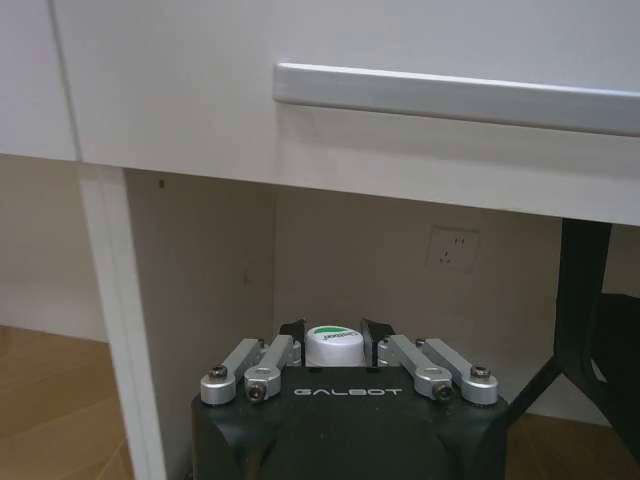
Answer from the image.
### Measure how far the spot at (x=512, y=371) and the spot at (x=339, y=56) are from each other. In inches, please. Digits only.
31.6

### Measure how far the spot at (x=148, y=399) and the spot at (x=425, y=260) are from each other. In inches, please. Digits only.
21.8

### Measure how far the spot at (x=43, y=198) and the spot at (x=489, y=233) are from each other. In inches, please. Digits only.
36.2

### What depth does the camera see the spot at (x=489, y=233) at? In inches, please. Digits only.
28.6

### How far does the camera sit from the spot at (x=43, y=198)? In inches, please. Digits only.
33.0

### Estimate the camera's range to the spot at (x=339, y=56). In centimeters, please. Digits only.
21.4

